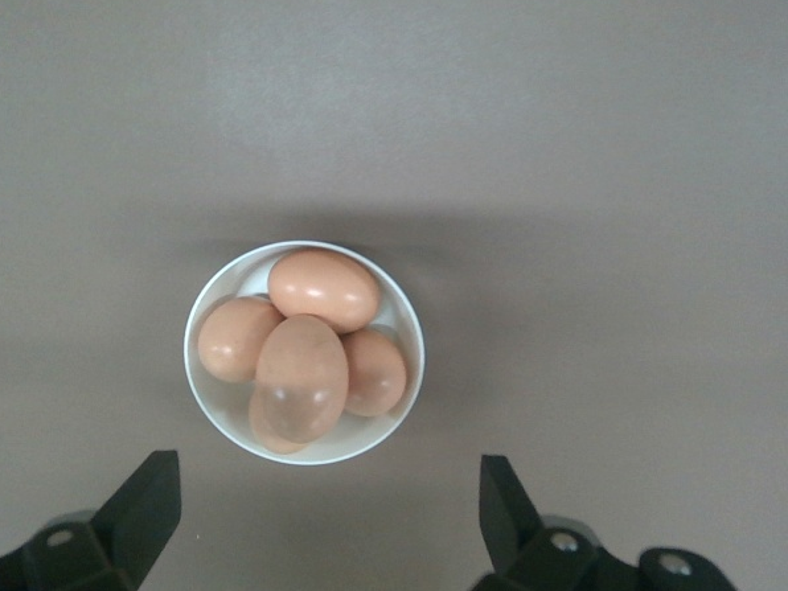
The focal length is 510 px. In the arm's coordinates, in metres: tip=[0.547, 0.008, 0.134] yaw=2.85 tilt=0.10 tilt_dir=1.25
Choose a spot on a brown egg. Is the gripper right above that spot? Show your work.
Brown egg: at (316, 282)
Going straight down, the gripper lands at: (342, 384)
Gap right in the picture ~ -0.013 m
Gap up in the picture ~ 0.041 m
Picture right, in the arm's axes = (cos(yaw), sin(yaw)) = (cos(2.85), sin(2.85)) = (-0.958, 0.287)
Picture up, in the arm's axes = (-sin(yaw), cos(yaw)) = (-0.287, -0.958)
Move = gap right * picture right + gap up * picture up = -0.013 * (-0.958, 0.287) + 0.041 * (-0.287, -0.958) = (0.001, -0.043) m
Target = tip + move = (0.547, 0.008) + (0.001, -0.043) = (0.548, -0.035) m
Length of the move = sqrt(0.001**2 + (-0.043)**2) = 0.043 m
Lined up (within 0.02 m)? 0.043 >= 0.02, so no
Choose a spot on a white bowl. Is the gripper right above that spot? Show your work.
White bowl: at (242, 278)
Going straight down, the gripper lands at: (342, 384)
Gap right in the picture ~ -0.054 m
Gap up in the picture ~ 0.039 m
Picture right, in the arm's axes = (cos(yaw), sin(yaw)) = (cos(2.85), sin(2.85)) = (-0.958, 0.287)
Picture up, in the arm's axes = (-sin(yaw), cos(yaw)) = (-0.287, -0.958)
Move = gap right * picture right + gap up * picture up = -0.054 * (-0.958, 0.287) + 0.039 * (-0.287, -0.958) = (0.041, -0.053) m
Target = tip + move = (0.547, 0.008) + (0.041, -0.053) = (0.588, -0.045) m
Length of the move = sqrt(0.041**2 + (-0.053)**2) = 0.067 m
Lined up (within 0.02 m)? 0.067 >= 0.02, so no
